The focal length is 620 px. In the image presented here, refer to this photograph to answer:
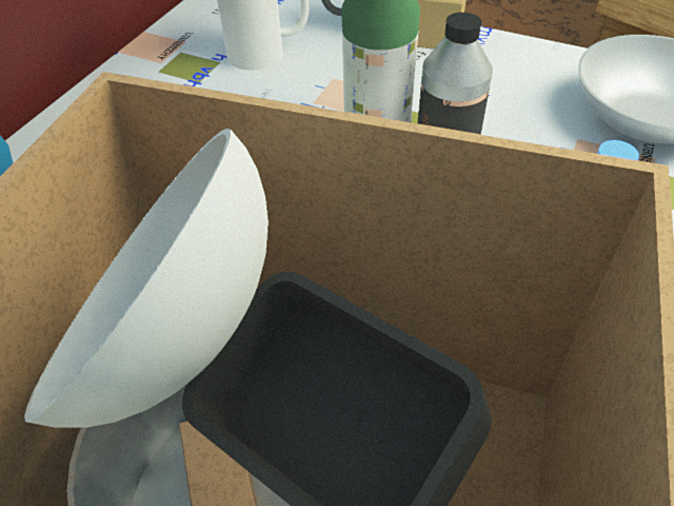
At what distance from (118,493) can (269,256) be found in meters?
0.174

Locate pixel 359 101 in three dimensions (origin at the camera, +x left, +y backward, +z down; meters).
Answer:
(-0.021, -0.578, -0.142)

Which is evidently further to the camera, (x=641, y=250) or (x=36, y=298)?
(x=36, y=298)

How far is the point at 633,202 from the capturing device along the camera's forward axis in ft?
0.980

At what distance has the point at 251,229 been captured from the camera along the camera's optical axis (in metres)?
0.231

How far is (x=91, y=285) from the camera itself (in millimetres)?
368

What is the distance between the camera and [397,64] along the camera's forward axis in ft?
1.790

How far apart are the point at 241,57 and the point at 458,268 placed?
18.49 inches

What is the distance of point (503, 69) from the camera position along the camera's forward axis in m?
0.731

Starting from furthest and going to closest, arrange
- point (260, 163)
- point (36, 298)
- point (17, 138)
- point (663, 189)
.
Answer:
point (17, 138) → point (260, 163) → point (36, 298) → point (663, 189)

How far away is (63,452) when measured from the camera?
1.234 feet

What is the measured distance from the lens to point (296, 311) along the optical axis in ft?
0.962

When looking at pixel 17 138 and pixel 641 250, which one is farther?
pixel 17 138

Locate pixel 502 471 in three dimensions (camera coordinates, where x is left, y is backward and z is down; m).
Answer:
(-0.112, -0.412, 0.147)

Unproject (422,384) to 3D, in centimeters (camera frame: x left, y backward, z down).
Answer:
(-3.6, -25.7, 5.5)

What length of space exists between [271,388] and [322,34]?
61.8 cm

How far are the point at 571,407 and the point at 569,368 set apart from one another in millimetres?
36

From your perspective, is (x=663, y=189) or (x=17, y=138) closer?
(x=663, y=189)

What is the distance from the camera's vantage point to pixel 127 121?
14.29 inches

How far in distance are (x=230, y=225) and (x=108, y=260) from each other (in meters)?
0.192

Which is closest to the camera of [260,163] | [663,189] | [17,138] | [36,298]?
[663,189]

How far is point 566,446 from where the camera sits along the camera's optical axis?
0.348 meters

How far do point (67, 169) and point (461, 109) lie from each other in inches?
13.73
